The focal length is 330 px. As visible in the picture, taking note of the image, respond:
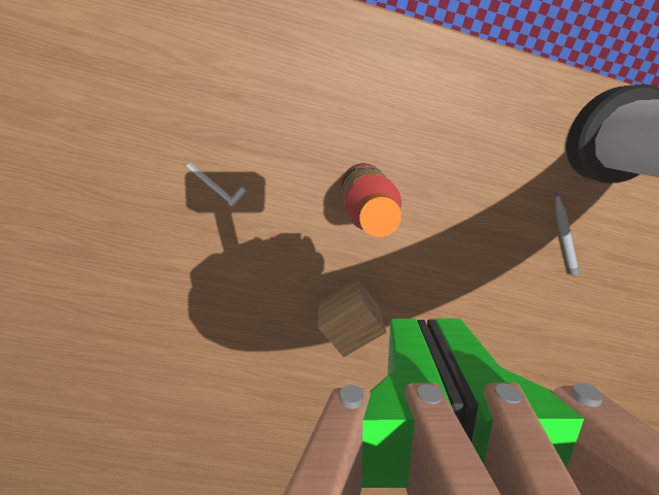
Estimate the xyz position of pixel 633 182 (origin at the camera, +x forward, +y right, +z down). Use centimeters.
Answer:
(34.9, 32.3, -6.9)

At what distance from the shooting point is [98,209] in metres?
0.350

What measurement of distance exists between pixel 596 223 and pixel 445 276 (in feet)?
0.569

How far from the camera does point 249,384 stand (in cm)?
44.2

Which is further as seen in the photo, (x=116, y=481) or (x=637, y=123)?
(x=116, y=481)

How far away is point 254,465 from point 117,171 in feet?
1.491

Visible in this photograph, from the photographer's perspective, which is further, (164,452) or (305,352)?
(164,452)

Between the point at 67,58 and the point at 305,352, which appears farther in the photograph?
the point at 305,352

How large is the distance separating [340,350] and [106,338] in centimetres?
29.6

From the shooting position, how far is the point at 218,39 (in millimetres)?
295

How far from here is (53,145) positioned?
0.326 metres

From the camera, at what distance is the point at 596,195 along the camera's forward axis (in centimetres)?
35.3

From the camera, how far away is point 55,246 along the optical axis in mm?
365

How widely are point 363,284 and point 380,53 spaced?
0.238 metres

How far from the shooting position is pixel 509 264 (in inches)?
15.05

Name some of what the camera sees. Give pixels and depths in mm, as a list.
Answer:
- block (350, 318): 344 mm
- hex key (215, 187): 337 mm
- pen (565, 236): 361 mm
- bottle (371, 200): 232 mm

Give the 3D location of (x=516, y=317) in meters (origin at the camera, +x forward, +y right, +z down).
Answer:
(0.409, 0.233, 0.087)

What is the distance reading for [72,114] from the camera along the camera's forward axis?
0.316m
